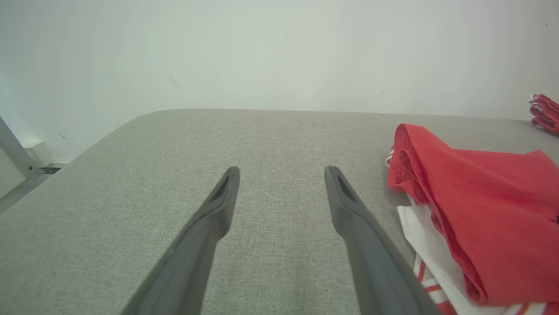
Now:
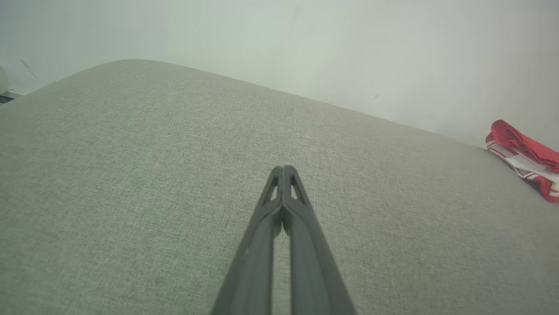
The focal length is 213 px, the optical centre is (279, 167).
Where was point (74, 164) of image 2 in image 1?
[115, 217]
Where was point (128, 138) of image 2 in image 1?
[156, 185]
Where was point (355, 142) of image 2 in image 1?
[366, 144]
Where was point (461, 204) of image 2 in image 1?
hidden
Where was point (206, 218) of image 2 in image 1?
[234, 245]
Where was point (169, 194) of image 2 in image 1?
hidden
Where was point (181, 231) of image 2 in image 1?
[213, 261]
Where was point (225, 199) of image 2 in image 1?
[249, 224]
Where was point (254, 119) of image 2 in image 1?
[264, 143]
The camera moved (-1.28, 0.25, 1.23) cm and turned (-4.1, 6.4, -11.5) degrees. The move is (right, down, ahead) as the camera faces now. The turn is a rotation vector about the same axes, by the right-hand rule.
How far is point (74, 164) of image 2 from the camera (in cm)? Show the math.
Same point in image 1: (115, 217)
Lens distortion: too large to triangulate
Depth ≈ 18.6 cm
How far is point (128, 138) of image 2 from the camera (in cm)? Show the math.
Same point in image 1: (156, 185)
Lens distortion: small
With the camera's turn undone = (156, 185) rotated by (4.1, -6.4, 11.5) degrees = (122, 141)
Parallax in x = 122 − 128 = -6 px, too small to triangulate
Depth ≈ 22.3 cm
